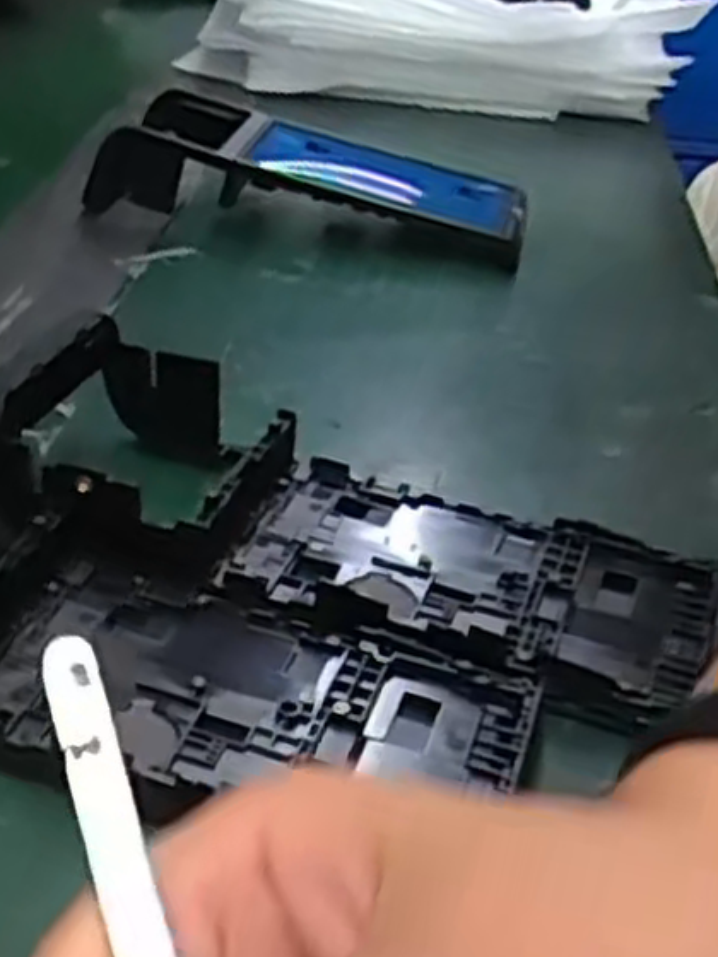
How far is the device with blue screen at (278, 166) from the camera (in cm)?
60.3
